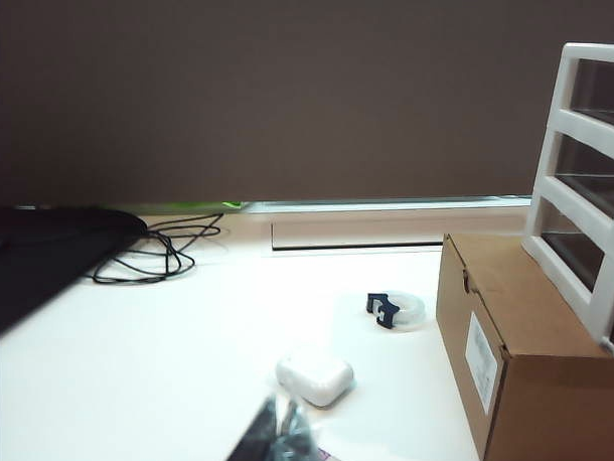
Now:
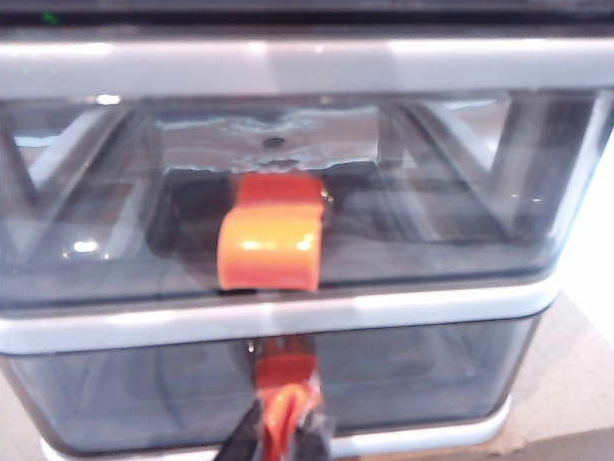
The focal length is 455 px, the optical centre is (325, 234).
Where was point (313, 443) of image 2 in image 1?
on the gripper
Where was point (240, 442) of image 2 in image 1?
on the gripper
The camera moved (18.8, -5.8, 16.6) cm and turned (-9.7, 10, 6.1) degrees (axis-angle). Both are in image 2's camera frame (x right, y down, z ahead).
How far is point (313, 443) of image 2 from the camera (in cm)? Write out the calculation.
In image 1: it moves with the camera, so can't triangulate
Estimated depth ~ 8.2 cm
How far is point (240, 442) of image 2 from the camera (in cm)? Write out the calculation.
In image 1: it moves with the camera, so can't triangulate
Estimated depth ~ 8.2 cm
